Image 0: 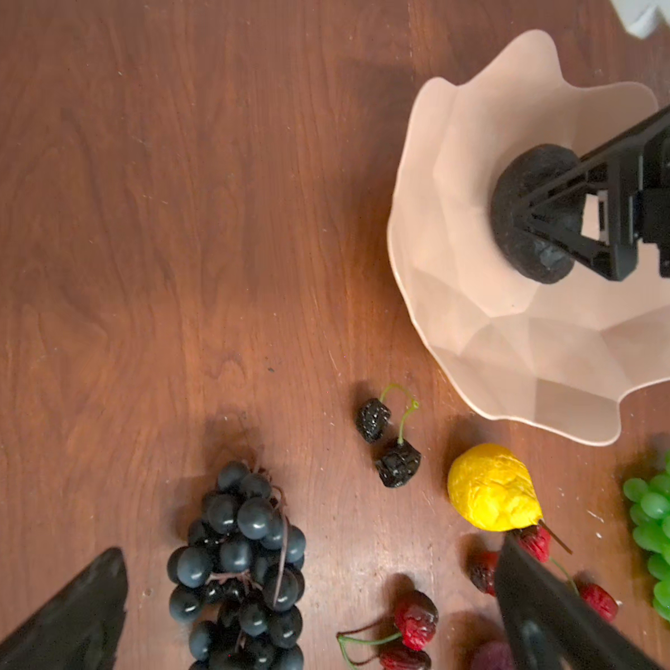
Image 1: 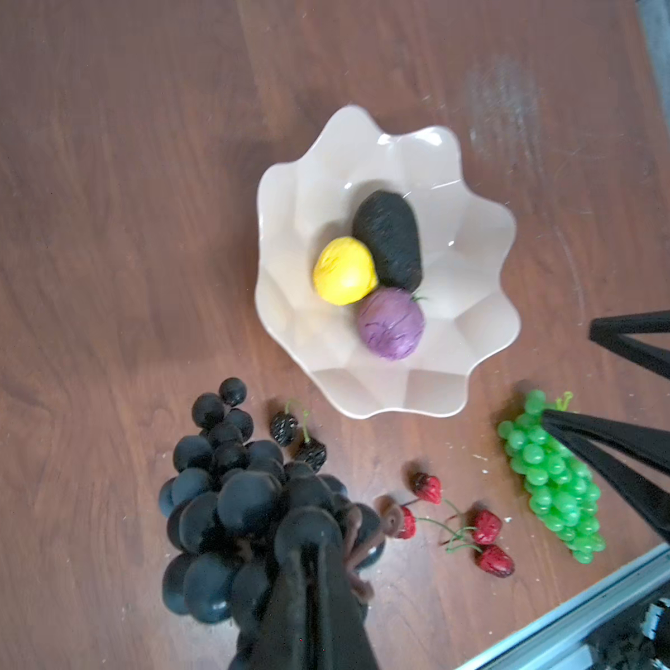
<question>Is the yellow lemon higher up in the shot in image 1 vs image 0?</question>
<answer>Yes</answer>
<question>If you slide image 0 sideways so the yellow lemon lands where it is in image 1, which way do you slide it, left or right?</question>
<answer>Left</answer>
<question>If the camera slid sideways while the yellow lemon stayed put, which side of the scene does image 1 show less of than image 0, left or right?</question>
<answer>Left</answer>
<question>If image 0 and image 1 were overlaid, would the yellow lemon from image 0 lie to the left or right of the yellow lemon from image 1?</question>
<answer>Right</answer>
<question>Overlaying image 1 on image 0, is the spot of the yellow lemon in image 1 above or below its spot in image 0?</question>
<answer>Above</answer>
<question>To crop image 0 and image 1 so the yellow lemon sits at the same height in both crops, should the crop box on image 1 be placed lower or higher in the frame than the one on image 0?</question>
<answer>Higher</answer>
